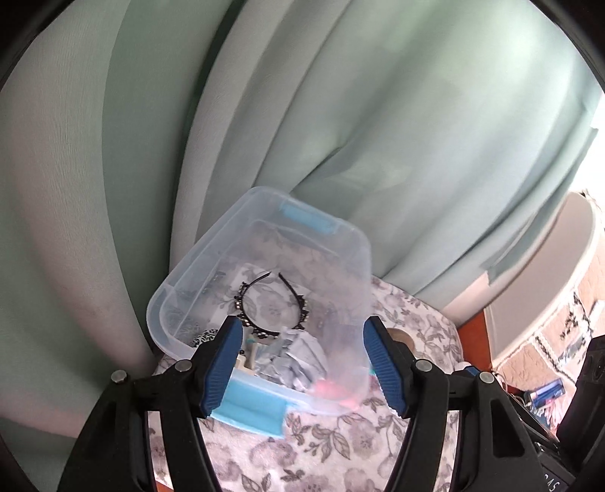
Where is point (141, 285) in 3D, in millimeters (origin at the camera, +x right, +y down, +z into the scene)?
(-277, 46, 335)

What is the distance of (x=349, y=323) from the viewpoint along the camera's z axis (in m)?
0.273

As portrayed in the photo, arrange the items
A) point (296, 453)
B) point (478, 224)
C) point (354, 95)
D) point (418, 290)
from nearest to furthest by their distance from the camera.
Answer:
point (296, 453)
point (354, 95)
point (478, 224)
point (418, 290)

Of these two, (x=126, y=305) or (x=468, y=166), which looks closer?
(x=126, y=305)

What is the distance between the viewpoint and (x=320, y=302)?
465mm

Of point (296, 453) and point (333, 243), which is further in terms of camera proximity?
point (333, 243)

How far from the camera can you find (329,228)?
1.301ft

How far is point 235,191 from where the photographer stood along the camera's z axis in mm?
359

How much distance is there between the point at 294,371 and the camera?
0.226 metres

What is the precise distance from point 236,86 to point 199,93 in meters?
0.063

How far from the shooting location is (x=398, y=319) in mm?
508

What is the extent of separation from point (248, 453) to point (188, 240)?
1.024 feet

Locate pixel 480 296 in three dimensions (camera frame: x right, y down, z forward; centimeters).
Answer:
(53.0, 10.8, 52.6)

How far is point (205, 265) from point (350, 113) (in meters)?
0.333

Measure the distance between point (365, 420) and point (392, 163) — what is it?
1.434 feet

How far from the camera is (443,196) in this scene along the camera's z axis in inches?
14.79

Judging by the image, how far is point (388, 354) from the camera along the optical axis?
8.3 centimetres

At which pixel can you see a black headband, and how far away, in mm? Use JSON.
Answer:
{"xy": [272, 306], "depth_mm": 414}
